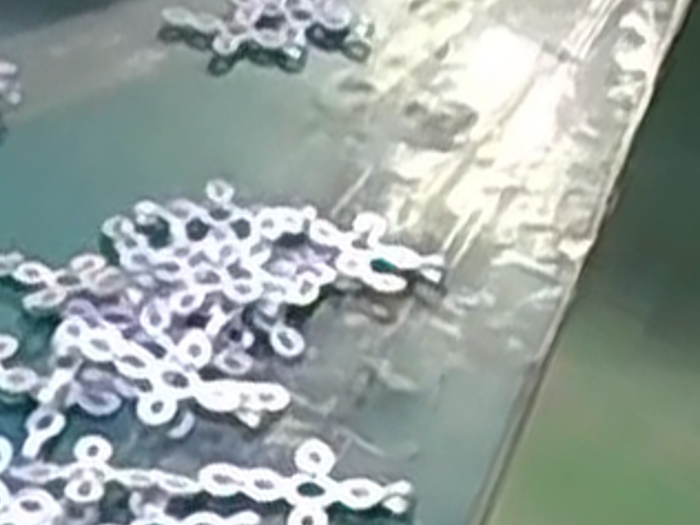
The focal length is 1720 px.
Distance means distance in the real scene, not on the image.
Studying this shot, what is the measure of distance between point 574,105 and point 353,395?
15.7cm

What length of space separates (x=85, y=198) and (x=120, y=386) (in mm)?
81

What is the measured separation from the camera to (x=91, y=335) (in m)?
0.44

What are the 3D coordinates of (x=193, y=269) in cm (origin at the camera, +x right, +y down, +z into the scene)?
(-4.1, 0.2, 45.9)

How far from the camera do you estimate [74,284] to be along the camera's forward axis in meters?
0.46

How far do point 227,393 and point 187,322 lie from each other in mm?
26

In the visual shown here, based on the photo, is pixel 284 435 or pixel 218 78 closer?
pixel 284 435

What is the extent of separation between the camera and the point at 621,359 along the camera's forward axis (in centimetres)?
154.5

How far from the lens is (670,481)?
148.3cm

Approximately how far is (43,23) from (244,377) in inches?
7.13

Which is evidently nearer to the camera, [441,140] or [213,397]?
[213,397]

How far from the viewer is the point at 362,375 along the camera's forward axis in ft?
1.46

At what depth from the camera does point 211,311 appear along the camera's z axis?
0.45 m

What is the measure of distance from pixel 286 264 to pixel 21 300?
0.07 metres

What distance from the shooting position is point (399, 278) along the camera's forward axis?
0.47 meters

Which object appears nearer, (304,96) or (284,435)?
(284,435)

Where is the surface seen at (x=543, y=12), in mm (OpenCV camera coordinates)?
(69, -88, 604)

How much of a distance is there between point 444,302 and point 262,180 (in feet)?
0.23

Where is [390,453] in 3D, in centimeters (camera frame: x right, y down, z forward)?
(1.0, 4.6, 42.6)

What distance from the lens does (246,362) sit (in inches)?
17.38

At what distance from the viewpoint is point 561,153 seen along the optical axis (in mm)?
530
